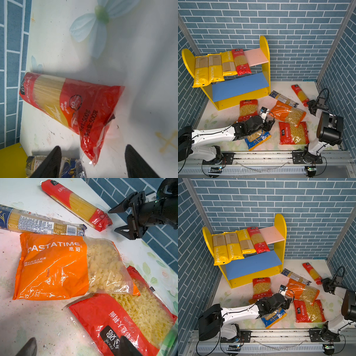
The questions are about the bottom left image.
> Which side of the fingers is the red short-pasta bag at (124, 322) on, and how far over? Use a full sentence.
Relative to the jaws, the side-to-side position of the red short-pasta bag at (124, 322) is 9.6 centimeters right.
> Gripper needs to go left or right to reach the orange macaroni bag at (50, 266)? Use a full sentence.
To reach the orange macaroni bag at (50, 266), the hand has to go left.
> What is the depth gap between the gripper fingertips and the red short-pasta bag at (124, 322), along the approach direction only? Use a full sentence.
The forward distance from the fingertips along the tool axis to the red short-pasta bag at (124, 322) is 11.0 centimeters.
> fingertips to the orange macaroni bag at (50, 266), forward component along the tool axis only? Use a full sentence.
In the pointing direction, the distance still to close between the jaws and the orange macaroni bag at (50, 266) is 16.7 centimeters.
